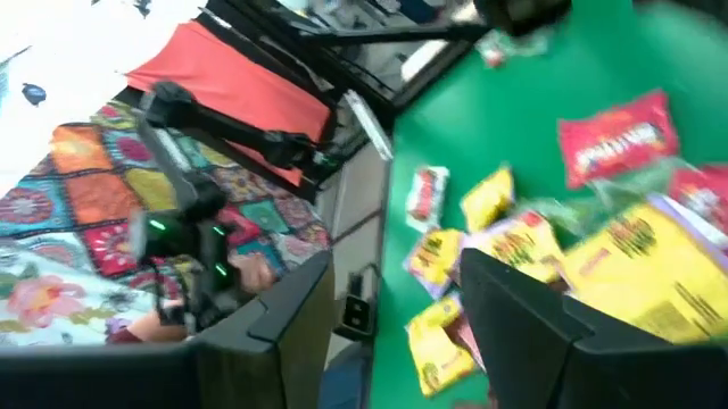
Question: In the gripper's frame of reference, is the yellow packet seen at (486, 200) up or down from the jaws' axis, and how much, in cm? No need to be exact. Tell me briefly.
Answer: It's 7 centimetres down in the gripper's frame.

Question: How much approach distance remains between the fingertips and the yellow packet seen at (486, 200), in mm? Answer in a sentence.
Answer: The yellow packet seen at (486, 200) lies ahead of the gripper tips, along the gripper axis, by 260 millimetres.

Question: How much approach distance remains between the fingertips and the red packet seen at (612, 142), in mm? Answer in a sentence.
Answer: The red packet seen at (612, 142) lies ahead of the gripper tips, along the gripper axis, by 213 millimetres.

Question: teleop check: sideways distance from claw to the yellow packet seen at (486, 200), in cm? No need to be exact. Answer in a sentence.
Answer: Measured left/right from the fingertips, the yellow packet seen at (486, 200) sits 11 centimetres to the right.

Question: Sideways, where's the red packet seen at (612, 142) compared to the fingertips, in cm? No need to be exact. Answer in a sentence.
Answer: To be in line with the red packet seen at (612, 142), the fingertips should slide 20 centimetres to the right.

